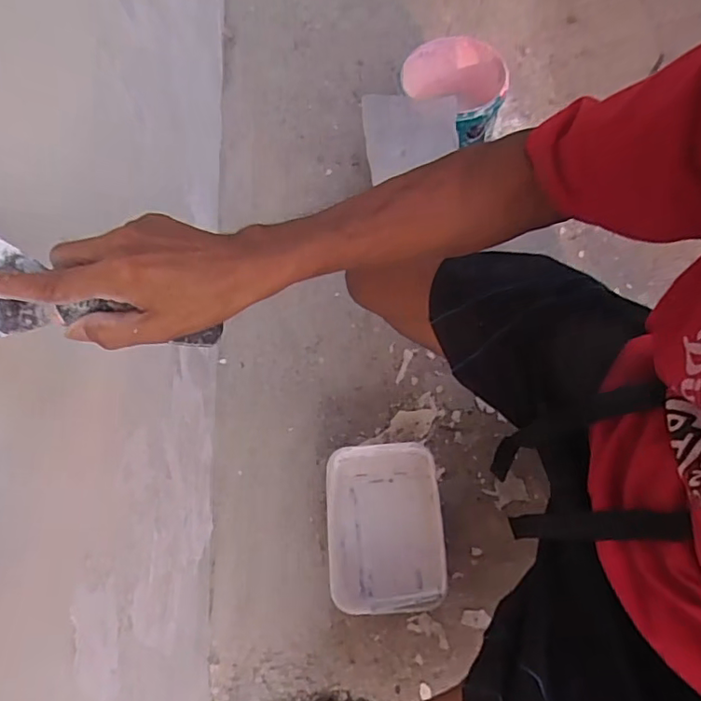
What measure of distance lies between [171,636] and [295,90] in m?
0.939

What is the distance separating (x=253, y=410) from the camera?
2.759 feet

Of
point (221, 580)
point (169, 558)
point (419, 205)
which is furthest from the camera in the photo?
point (221, 580)

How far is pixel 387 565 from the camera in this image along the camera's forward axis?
745 mm

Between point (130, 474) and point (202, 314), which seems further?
point (130, 474)

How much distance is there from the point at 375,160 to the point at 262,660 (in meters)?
0.665

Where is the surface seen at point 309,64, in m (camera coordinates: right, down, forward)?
(-0.078, -0.552, 1.099)

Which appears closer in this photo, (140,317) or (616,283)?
(140,317)

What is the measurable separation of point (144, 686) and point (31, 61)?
2.169 feet

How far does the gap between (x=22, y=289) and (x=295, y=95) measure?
0.874m

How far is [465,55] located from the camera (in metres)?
0.906

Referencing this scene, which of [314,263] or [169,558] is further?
[169,558]

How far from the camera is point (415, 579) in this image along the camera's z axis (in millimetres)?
732

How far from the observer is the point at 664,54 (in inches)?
42.71

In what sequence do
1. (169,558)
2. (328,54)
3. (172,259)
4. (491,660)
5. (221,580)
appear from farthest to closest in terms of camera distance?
(328,54) → (221,580) → (169,558) → (491,660) → (172,259)

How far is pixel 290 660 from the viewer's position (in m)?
0.717

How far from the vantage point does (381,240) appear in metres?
0.387

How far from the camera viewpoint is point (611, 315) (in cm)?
55.8

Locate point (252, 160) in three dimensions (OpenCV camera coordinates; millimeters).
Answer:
(-177, -342, 1026)

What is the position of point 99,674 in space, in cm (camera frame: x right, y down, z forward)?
(-21.7, 27.9, 49.0)

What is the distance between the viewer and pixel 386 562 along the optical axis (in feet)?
2.451

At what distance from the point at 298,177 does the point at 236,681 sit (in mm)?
779

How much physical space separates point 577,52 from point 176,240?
3.401 feet
